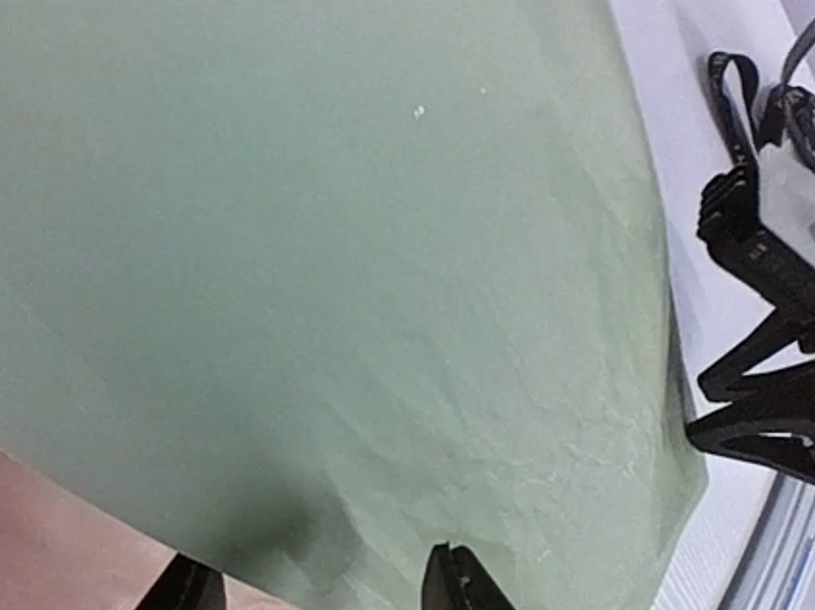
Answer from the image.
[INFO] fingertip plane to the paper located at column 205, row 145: 0.085 meters
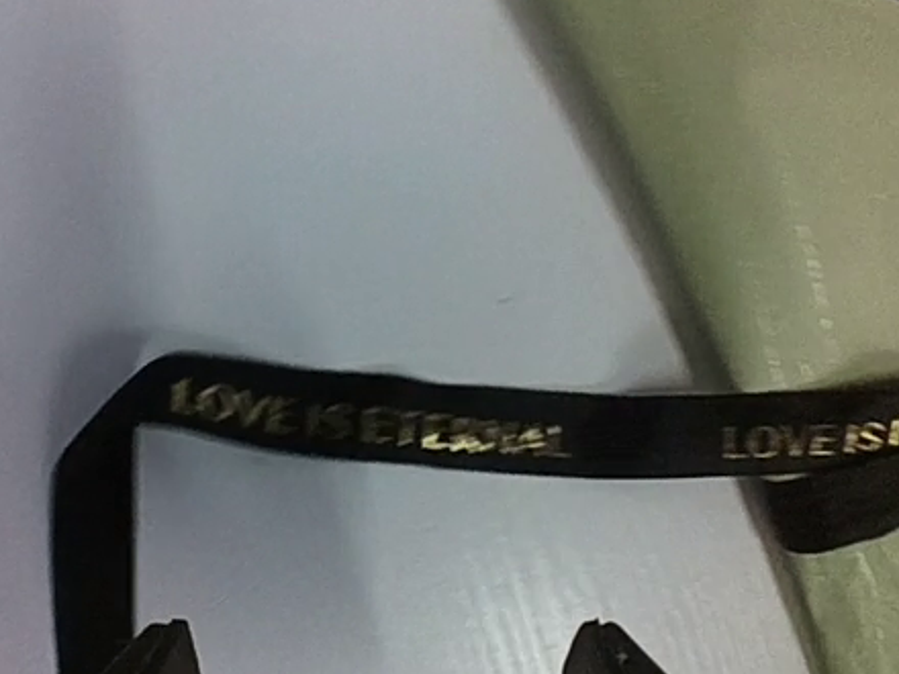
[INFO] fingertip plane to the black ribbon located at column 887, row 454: 0.071 meters
